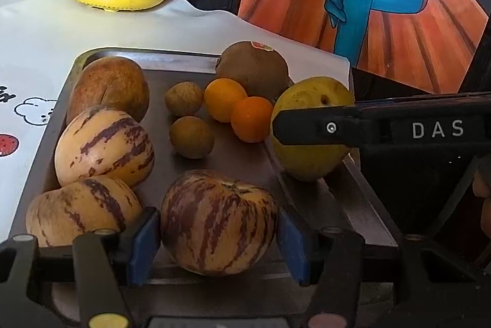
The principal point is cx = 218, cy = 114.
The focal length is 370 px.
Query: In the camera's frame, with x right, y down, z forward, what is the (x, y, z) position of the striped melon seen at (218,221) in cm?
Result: (0.0, 3.4, 12.6)
